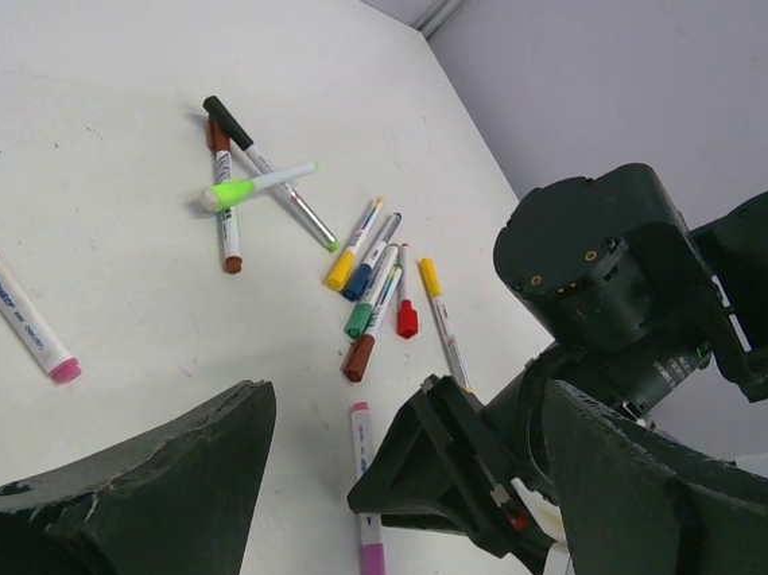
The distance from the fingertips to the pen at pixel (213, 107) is 31 cm.
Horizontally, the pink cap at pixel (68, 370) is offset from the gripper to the left.
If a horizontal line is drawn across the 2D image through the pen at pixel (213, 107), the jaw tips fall below it.
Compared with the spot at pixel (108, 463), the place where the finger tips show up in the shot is higher.
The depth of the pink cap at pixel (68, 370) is 24 cm.
